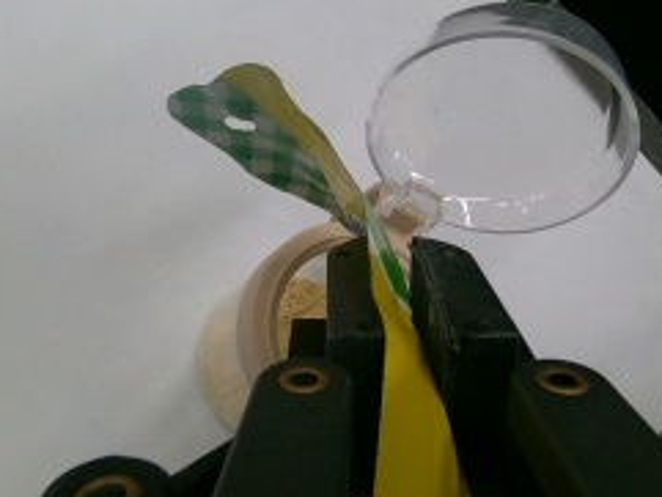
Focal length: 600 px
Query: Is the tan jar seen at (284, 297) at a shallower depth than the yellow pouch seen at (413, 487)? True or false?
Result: False
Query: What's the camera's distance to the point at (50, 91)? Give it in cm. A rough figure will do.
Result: 28
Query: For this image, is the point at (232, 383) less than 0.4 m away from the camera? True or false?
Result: True
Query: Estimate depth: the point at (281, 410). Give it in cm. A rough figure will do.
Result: 7
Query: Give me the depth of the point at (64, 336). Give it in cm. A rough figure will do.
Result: 25
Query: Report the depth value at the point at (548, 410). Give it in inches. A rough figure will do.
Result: 3
